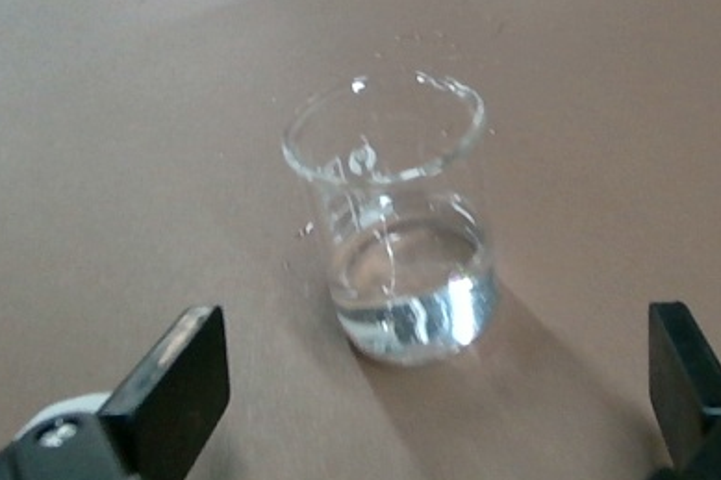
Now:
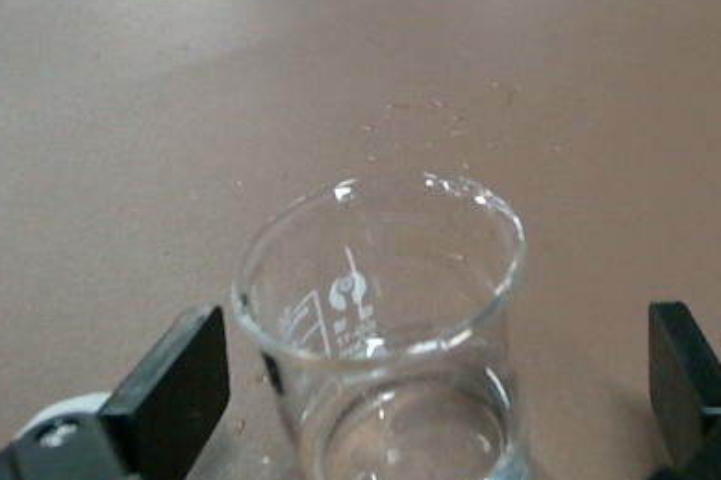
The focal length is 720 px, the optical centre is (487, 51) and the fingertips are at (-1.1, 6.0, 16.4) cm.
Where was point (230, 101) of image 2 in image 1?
[261, 34]
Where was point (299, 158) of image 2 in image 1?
[321, 80]
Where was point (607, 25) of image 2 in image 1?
out of view
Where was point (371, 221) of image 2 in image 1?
[379, 116]
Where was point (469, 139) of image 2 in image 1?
[464, 63]
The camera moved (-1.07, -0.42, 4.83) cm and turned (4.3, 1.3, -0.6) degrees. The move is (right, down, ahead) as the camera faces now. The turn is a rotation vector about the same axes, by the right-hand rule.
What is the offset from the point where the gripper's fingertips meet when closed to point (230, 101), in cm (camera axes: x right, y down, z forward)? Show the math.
Same point in image 1: (261, 34)
Lens distortion: small, but the shift is too small to rely on once the turn is undone
Depth ≈ 31.4 cm
Right of the camera = (x − centre x) × depth / focal length = (230 − 487) × 31.4 / 720 = -11.2 cm
Down from the camera = (y − centre y) × depth / focal length = (101 − 51) × 31.4 / 720 = 2.2 cm
From the fingertips = (right, down, depth) − fingertips = (-11.2, 2.2, 31.4) − (-1.1, 6.0, 16.4) = (-10.1, -3.8, 15.0) cm
Is that point where the fingertips would close? no
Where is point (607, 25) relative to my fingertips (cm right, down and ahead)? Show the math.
Same point in image 1: out of view, so can't triangulate
Depth ≈ 36.1 cm
Right of the camera = (x − centre x) × depth / focal length = (607 − 487) × 36.1 / 720 = 6.0 cm
Down from the camera = (y − centre y) × depth / focal length = (25 − 51) × 36.1 / 720 = -1.3 cm
From the fingertips = (right, down, depth) − fingertips = (6.0, -1.3, 36.1) − (-1.1, 6.0, 16.4) = (7.1, -7.3, 19.7) cm
Is that point where the fingertips would close? no
